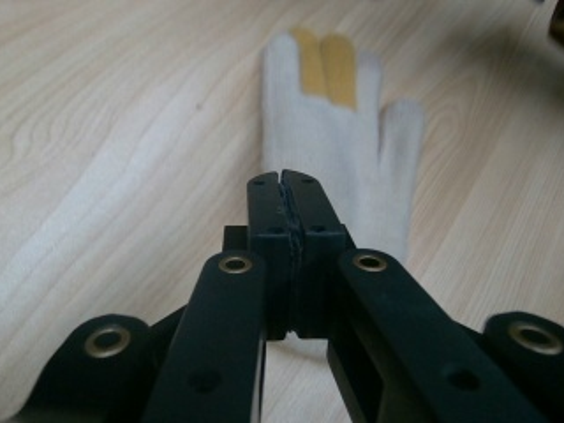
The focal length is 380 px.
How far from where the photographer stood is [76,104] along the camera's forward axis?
0.625 ft

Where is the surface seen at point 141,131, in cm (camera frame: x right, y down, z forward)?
(-7.3, -4.2, 19.5)

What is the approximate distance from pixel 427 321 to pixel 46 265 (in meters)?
0.16

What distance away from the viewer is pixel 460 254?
221 mm

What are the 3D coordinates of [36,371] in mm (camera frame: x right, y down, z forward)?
(-96, 62, 141)

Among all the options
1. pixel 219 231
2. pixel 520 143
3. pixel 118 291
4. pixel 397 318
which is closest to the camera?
pixel 397 318

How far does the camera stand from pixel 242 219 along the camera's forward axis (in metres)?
0.19

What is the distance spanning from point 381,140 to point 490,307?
0.363 ft

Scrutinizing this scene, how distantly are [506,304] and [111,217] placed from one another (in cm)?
21.1

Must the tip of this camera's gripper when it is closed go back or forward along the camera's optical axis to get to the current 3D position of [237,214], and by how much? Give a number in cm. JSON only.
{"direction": "forward", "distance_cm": 8.4}

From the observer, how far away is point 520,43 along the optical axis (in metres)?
0.32

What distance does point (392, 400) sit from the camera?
5.8cm

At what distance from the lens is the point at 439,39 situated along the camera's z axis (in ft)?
0.96

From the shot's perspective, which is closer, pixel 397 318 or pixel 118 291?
pixel 397 318

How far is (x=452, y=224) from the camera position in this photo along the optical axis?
0.746ft

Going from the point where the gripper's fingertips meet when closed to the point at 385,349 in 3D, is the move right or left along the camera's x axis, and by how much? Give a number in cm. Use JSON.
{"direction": "right", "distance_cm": 1.9}

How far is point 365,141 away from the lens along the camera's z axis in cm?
22.6

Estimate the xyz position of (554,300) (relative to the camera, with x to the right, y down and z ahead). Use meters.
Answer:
(0.153, 0.050, 0.226)

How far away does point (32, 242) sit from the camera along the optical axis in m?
0.16

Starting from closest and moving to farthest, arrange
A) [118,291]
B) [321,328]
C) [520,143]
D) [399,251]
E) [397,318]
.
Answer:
[397,318], [321,328], [118,291], [399,251], [520,143]

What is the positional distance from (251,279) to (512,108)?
0.929 ft

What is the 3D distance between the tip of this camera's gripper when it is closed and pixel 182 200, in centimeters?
9.1

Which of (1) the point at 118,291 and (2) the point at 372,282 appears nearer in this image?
(2) the point at 372,282

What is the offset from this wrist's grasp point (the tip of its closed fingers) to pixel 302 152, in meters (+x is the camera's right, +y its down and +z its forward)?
(0.013, -0.026, 0.091)

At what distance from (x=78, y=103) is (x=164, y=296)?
112 mm

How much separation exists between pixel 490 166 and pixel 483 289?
0.278 feet
